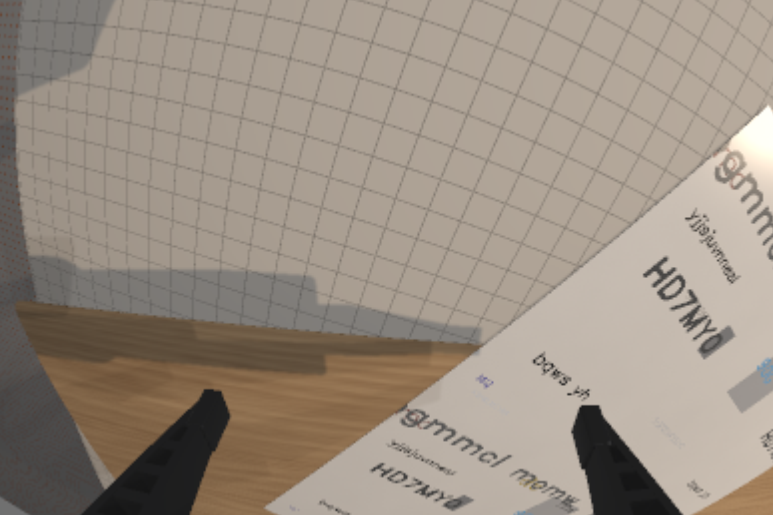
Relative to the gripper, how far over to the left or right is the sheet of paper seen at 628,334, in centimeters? right 7.9 cm
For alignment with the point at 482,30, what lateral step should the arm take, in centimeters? right 2.2 cm
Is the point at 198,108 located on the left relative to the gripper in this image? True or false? true
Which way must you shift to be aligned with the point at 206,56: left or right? left
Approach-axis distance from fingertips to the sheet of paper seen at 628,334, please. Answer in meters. 0.034 m
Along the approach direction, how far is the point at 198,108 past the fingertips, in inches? 1.3 in
